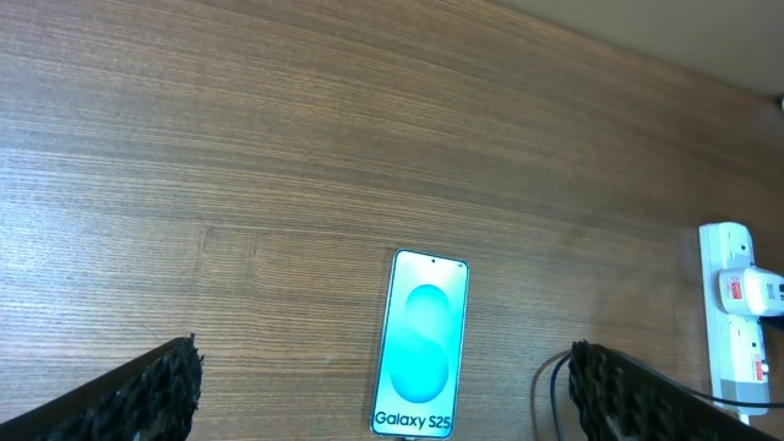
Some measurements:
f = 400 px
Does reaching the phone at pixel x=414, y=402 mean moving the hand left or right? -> right
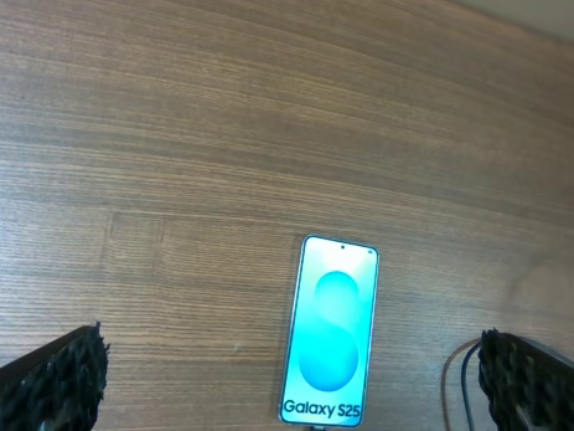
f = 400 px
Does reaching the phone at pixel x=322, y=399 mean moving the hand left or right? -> right
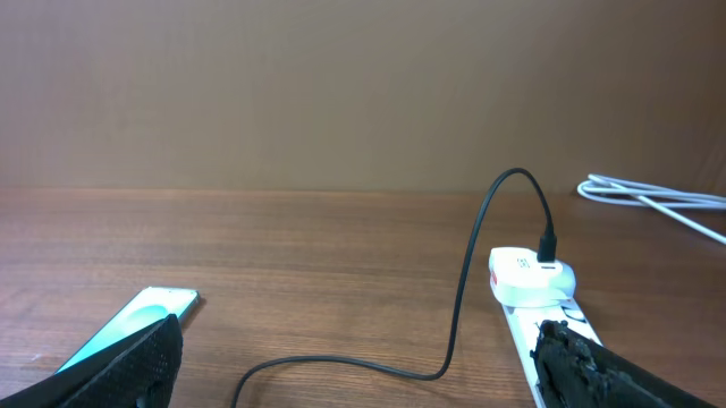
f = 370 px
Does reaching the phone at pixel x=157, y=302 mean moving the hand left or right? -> left
